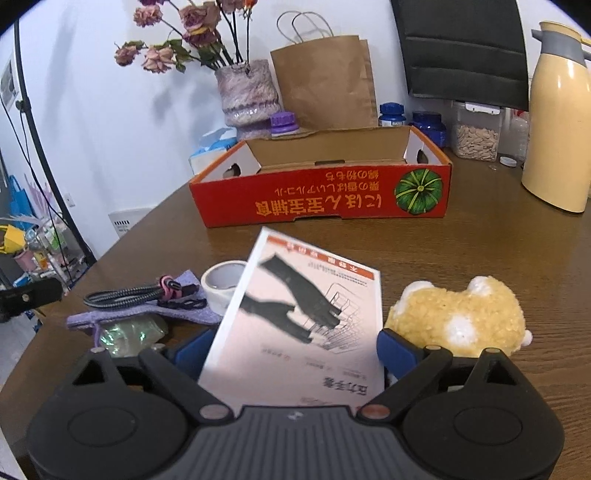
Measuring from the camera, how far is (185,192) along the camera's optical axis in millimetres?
526

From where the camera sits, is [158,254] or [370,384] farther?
[158,254]

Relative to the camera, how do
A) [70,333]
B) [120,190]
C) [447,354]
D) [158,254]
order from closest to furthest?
1. [447,354]
2. [70,333]
3. [158,254]
4. [120,190]

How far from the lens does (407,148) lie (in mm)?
442

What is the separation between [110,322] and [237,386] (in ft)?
0.462

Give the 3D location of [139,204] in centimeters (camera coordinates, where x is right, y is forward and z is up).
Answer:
(-64.6, 97.8, 25.7)

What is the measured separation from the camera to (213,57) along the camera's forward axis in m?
0.452

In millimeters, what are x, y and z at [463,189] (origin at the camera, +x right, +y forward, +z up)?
(255, 354, 119)

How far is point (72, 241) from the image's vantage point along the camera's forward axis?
1.284 m

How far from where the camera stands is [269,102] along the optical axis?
52.3cm

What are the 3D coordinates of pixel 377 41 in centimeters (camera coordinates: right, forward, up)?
(17.7, 43.2, 49.5)

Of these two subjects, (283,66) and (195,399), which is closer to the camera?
(195,399)

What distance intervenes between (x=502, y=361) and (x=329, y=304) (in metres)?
0.093

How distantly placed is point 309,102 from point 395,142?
211 millimetres

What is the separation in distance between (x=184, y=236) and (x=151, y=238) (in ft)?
0.231

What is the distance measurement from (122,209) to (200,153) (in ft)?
2.334

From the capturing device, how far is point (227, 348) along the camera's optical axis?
0.363 ft

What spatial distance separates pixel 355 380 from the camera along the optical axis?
0.384 ft

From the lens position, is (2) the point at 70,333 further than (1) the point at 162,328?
Yes

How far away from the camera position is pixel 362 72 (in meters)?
0.449

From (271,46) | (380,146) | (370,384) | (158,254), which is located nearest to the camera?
(370,384)

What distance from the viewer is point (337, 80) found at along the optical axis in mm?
464

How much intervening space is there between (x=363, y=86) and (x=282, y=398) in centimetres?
57.4
